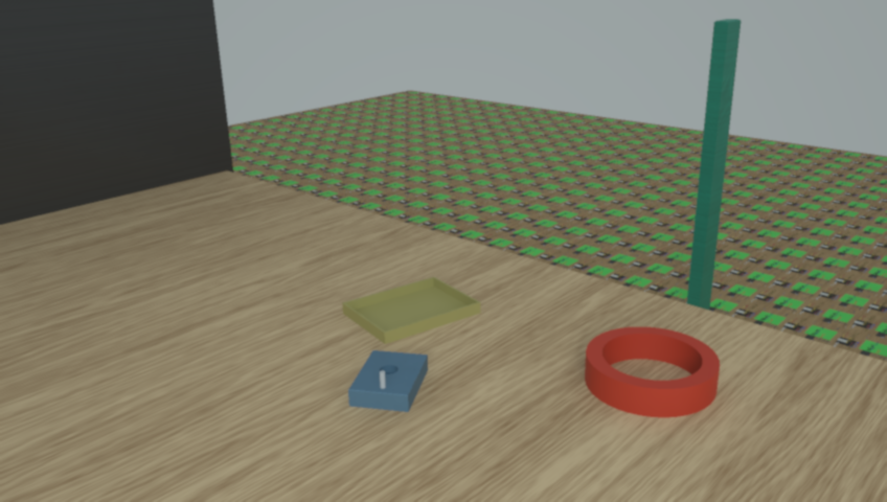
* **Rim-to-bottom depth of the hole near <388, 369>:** 0.6 cm
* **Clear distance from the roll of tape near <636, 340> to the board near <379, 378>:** 12.7 cm
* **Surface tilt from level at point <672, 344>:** 89 degrees
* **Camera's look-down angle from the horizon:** 21 degrees
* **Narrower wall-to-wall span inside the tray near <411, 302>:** 7.5 cm
